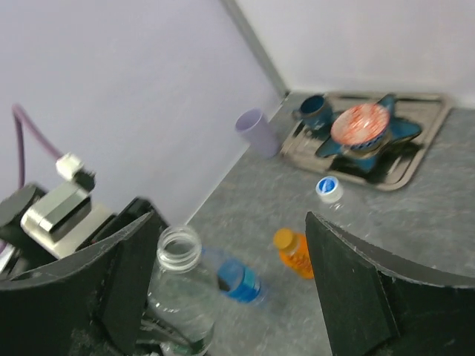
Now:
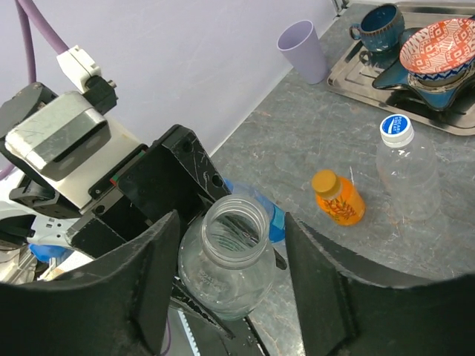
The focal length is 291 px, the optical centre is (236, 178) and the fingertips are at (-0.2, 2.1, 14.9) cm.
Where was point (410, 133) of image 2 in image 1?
[339, 191]
